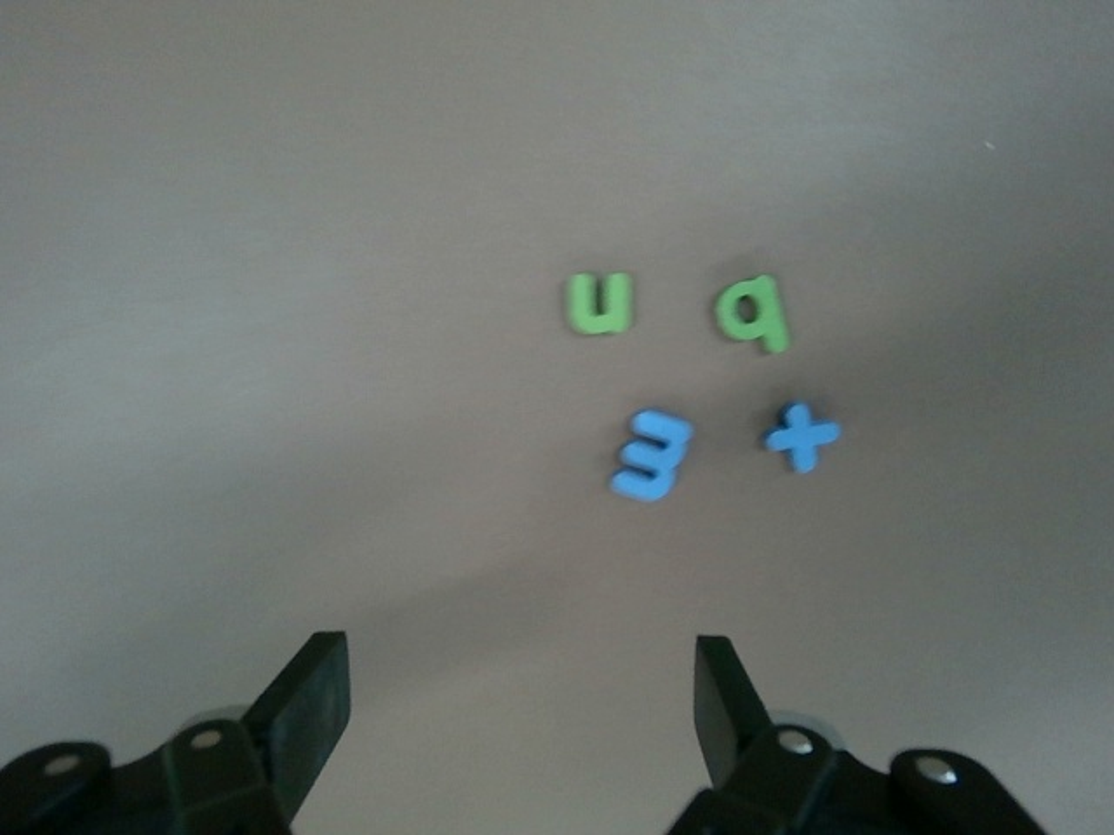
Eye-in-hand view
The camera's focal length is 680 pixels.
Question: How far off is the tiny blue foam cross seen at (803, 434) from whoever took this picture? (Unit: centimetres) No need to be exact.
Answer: 28

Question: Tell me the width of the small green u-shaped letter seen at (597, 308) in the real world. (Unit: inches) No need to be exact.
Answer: 1

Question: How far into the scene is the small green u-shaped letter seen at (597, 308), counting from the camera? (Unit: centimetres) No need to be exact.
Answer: 28

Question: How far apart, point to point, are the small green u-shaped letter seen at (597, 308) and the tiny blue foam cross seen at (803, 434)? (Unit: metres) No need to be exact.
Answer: 0.10

